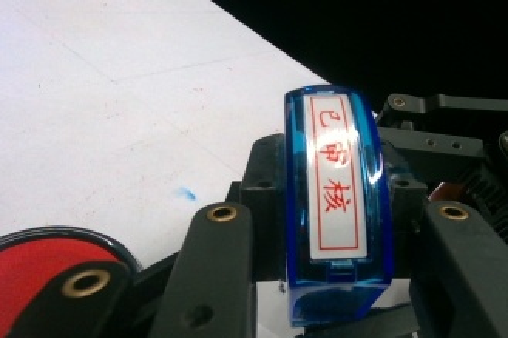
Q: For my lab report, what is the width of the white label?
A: Roughly 0.012m.
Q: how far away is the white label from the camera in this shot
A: Roughly 0.079m.
